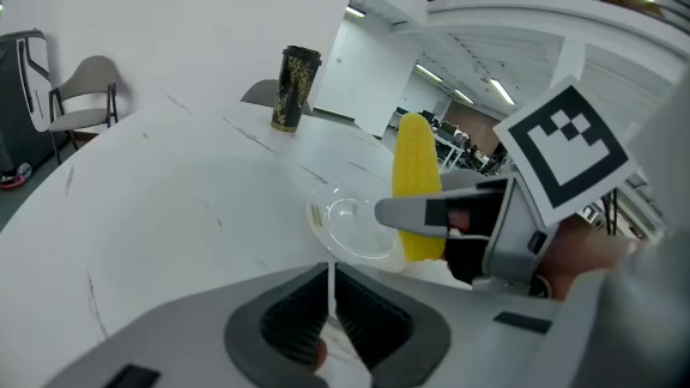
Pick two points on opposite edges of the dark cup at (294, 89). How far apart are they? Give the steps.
Real size ≈ 6.7 cm
Opposite edges: (278, 86), (309, 92)
Apparent size = √((309 - 278)² + (92 - 86)²) = 32 px
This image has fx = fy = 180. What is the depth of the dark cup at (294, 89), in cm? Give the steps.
Depth = focal length × real size / apparent size = 180 × 6.7 / 32 = 37.7 cm
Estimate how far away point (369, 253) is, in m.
0.183
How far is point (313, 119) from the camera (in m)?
0.582
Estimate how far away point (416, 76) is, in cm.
418.5
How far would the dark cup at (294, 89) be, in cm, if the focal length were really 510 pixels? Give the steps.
Depth = focal length × real size / apparent size = 510 × 6.7 / 32 = 106.8 cm
